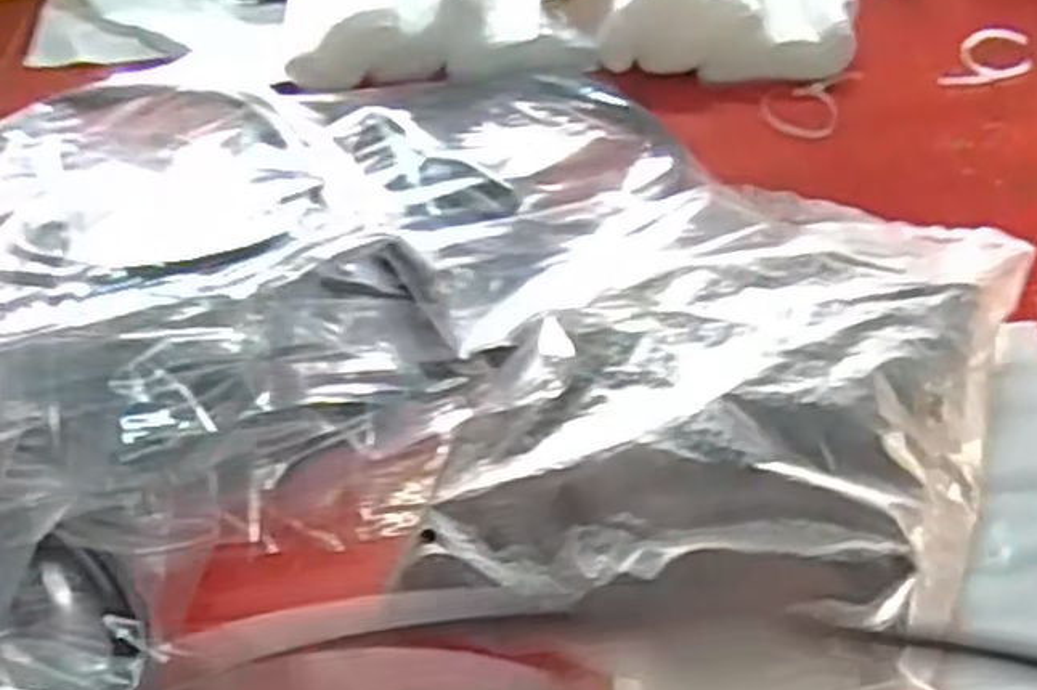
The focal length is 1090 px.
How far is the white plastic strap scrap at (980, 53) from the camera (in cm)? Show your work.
Edges: (937, 78), (1033, 59)
Actual span ≈ 8.0 cm
Span in pixels = √((1033 − 937)² + (78 − 59)²) = 98 px
Depth = focal length × actual span ÷ span in pixels = 1090 × 8.0 ÷ 98 = 89.0 cm
